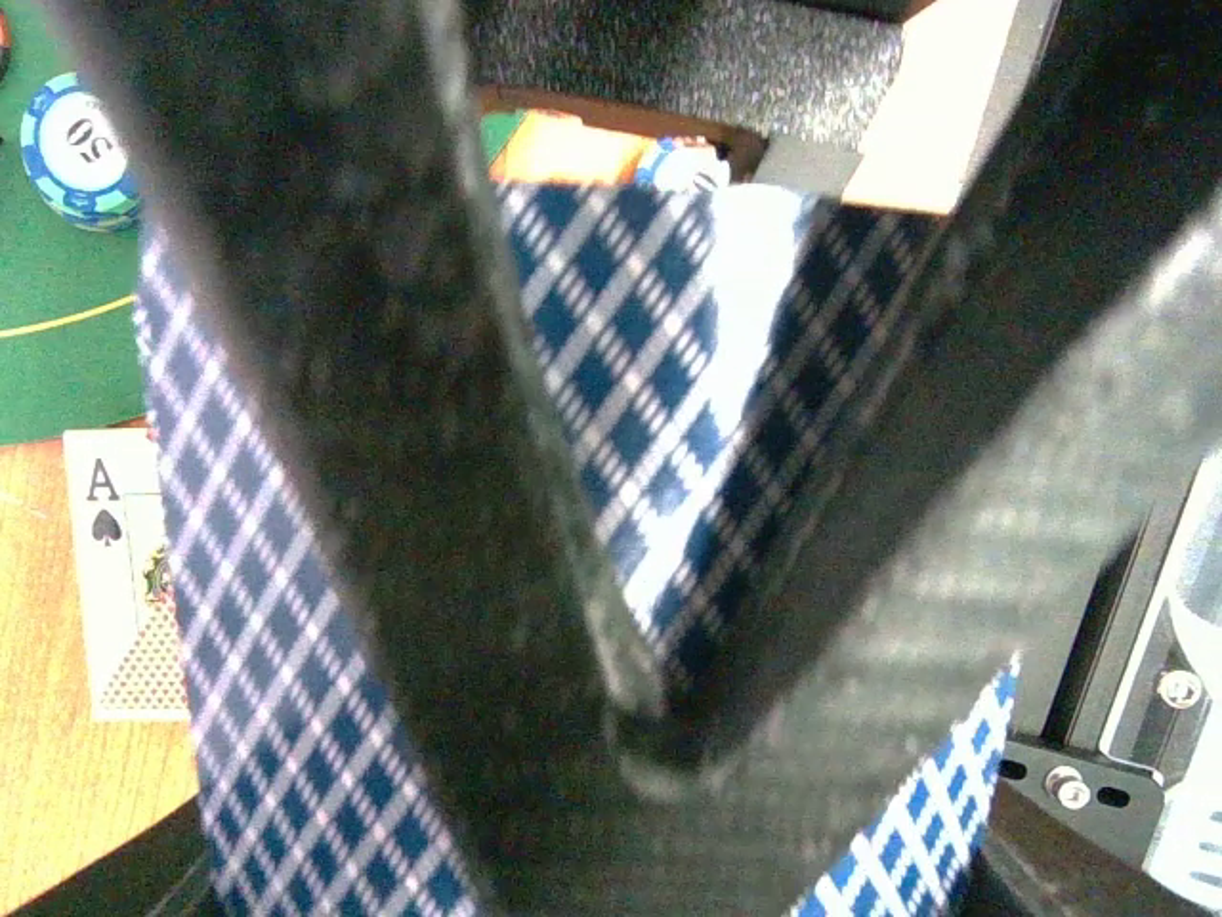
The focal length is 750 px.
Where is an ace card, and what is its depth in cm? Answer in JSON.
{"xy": [111, 463], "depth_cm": 22.3}
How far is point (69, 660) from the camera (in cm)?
25.1
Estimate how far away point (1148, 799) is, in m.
0.241
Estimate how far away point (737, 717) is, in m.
0.040
